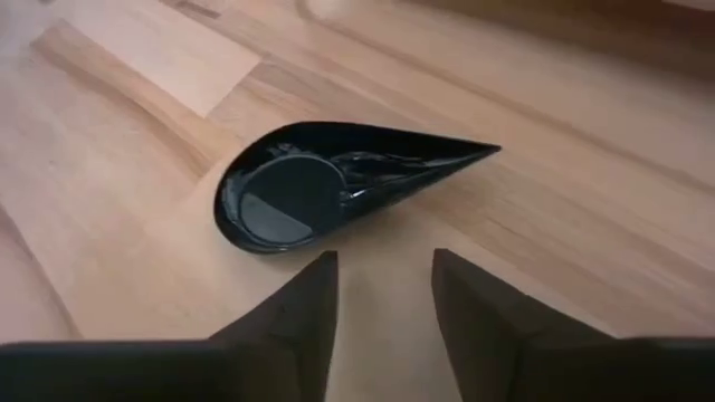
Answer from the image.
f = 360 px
(1) How much greater is the camera distance to the surface at column 257, row 32 than to the surface at column 629, row 180?
Solution: 77 mm
(2) I want to know how far the teardrop plate located at column 324, row 187 is from the surface at column 629, row 180.
Solution: 94 mm
(3) What's nearer the camera in this picture, the surface at column 21, row 220 or the surface at column 666, row 214?
Solution: the surface at column 666, row 214
(4) Please identify which of the surface at column 382, row 327 and the surface at column 456, row 364 is nearest the camera.
Solution: the surface at column 456, row 364
(5) checking depth order, the surface at column 162, row 285 or the teardrop plate located at column 324, row 187 nearer the camera?
Solution: the teardrop plate located at column 324, row 187
(6) what is distance between the surface at column 382, row 327 and the surface at column 456, row 364
Solution: 28 mm
